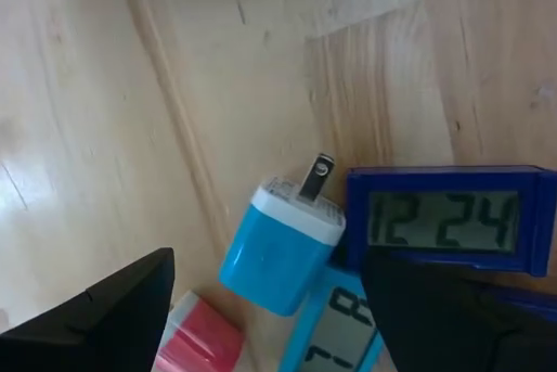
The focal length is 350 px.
offset from gripper axis to the pink charger seen at [202, 346]	left by 2.4cm; down by 4.9cm
the blue clock seen at [445, 220] left-right relation to gripper	right
the blue charger seen at [280, 248] sideways distance from gripper	right by 0.4cm
vertical error from the gripper axis to the blue clock seen at [445, 220], wrist view	up by 0.8cm
